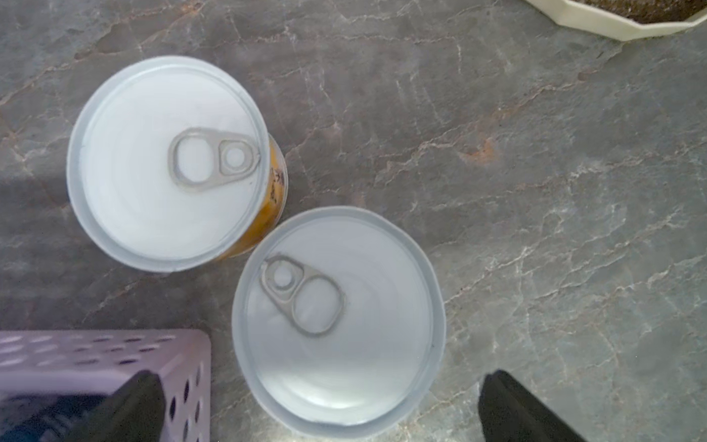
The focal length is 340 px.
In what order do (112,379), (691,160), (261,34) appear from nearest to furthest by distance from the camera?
(112,379)
(261,34)
(691,160)

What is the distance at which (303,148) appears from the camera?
18.2cm

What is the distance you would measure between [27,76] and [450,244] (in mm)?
249

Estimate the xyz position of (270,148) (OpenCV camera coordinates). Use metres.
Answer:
(-0.031, -0.025, 0.121)

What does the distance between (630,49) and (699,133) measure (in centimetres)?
5.6

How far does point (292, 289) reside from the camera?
12.0 cm

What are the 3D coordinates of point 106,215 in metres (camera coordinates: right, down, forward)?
(-0.090, -0.002, 0.115)

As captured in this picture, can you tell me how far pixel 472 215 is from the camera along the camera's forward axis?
0.19 metres

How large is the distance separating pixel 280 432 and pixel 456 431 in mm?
90

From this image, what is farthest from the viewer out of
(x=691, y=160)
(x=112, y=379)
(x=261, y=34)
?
(x=691, y=160)

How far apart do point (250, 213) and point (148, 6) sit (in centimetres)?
14.7

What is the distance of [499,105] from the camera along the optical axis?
0.19 meters

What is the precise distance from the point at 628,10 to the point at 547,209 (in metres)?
0.11

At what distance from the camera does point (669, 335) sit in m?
0.20

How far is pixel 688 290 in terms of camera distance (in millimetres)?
202

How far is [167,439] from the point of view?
0.12 meters

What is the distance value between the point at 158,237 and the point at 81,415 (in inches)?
2.38

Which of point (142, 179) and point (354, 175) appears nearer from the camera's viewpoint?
point (142, 179)

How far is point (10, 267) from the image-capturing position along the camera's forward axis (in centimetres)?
16.4

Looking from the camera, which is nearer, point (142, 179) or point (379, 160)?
point (142, 179)

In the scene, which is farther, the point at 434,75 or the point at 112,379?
the point at 434,75

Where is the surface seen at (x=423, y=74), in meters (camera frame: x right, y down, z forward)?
(0.038, -0.076, 0.190)

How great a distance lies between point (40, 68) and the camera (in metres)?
0.17
